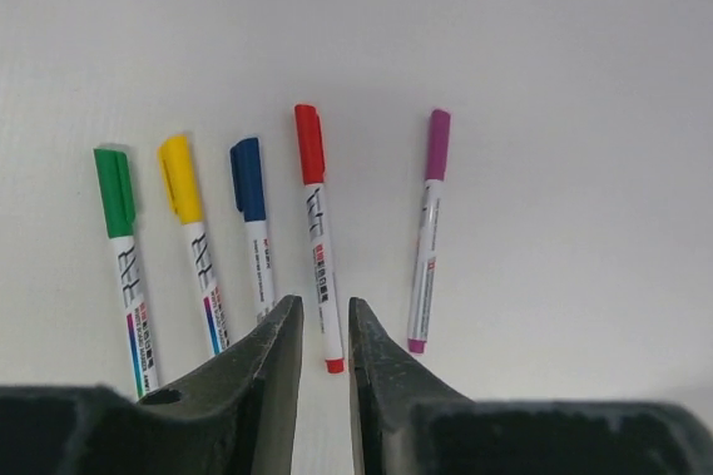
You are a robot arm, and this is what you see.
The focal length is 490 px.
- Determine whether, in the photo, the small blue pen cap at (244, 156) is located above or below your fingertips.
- Above
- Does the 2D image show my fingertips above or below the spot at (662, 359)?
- Above
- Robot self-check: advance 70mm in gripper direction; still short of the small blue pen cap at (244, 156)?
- Yes
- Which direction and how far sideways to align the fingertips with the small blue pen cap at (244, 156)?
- 5.3cm to the left
